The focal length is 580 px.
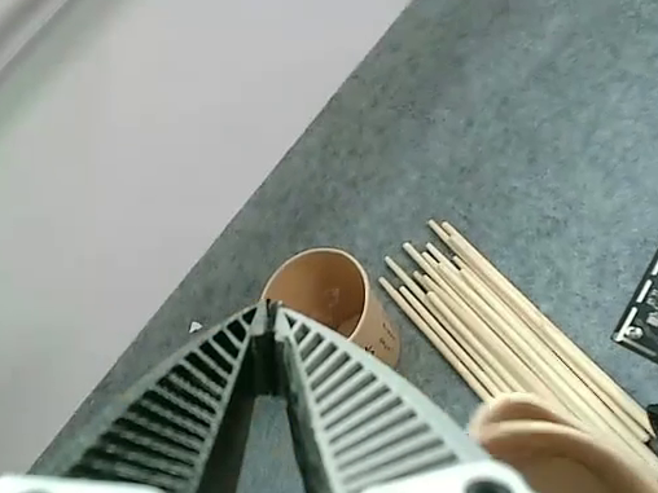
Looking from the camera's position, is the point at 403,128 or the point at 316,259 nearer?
the point at 316,259

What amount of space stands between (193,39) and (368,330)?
261mm

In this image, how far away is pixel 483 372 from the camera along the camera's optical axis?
1.238 feet

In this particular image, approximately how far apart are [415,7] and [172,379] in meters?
0.55

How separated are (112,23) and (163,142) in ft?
0.32

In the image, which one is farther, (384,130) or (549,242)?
(384,130)

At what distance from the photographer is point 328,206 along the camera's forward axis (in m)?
0.50

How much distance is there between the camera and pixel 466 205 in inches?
17.42

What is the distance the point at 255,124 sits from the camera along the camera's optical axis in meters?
0.51

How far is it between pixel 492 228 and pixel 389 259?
78mm

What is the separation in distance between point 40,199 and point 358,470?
0.40 meters

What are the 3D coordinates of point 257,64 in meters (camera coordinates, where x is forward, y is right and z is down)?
(0.484, -0.060, -0.153)

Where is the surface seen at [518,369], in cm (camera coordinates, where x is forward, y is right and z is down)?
(36.8, 11.6, 7.5)

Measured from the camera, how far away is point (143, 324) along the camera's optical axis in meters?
0.53

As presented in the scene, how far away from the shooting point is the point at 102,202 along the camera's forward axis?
0.45m

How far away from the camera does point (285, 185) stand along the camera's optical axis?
1.759ft

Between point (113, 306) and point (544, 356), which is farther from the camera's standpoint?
point (113, 306)

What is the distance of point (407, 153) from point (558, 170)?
0.397 feet

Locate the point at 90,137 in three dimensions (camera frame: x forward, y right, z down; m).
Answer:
(0.420, -0.175, -0.080)

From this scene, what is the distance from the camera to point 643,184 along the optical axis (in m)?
0.39

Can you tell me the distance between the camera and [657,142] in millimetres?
400
